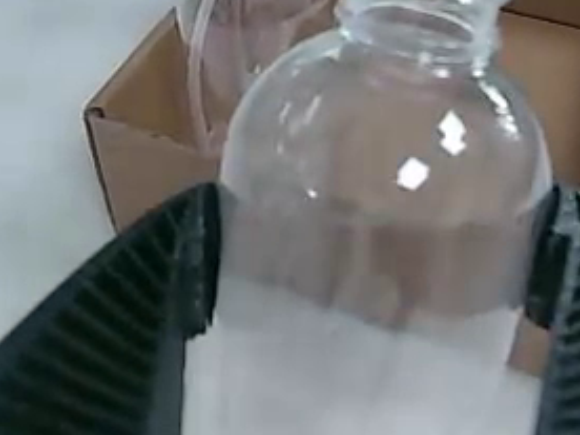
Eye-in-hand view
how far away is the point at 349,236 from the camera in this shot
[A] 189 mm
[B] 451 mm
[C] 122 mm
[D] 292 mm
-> C
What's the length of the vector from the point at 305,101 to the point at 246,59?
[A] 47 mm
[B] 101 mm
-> B
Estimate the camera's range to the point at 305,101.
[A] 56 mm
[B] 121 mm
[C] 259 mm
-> B
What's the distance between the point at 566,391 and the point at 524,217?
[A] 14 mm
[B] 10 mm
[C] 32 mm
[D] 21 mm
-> C
